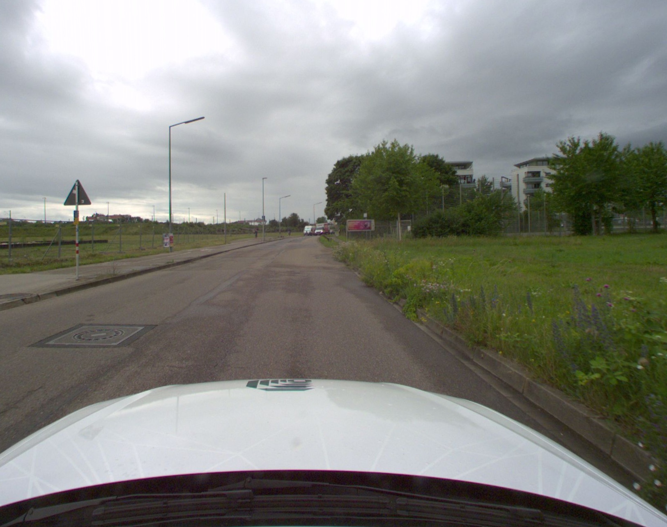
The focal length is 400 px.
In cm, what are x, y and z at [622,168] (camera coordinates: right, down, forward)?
(2430, -823, 3782)

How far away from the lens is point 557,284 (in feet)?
30.0

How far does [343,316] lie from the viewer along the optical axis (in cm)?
707

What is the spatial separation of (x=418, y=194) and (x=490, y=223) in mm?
6908

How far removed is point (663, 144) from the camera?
4853 cm

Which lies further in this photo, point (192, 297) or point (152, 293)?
point (152, 293)

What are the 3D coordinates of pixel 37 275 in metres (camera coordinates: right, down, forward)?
(-9.30, 0.40, 11.27)

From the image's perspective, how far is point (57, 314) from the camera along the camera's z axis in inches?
255

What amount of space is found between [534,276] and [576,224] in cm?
3989

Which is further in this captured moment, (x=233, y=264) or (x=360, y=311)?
(x=233, y=264)

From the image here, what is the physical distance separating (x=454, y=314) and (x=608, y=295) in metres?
1.89

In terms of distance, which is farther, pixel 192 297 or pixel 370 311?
pixel 192 297

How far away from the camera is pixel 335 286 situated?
10.6 meters

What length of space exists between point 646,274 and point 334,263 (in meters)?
9.64

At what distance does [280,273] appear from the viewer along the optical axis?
515 inches

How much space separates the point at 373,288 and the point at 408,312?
2.98m

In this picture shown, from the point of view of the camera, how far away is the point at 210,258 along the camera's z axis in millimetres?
20127

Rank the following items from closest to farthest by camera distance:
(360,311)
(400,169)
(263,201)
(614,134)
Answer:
(360,311) < (400,169) < (614,134) < (263,201)

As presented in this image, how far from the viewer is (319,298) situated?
28.5 ft

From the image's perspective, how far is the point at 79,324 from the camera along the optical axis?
5.91m

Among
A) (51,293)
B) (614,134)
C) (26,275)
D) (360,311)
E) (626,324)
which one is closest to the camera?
(626,324)

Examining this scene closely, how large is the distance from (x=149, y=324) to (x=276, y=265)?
978cm

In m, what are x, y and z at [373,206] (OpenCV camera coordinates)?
(3.30, -5.05, 36.11)
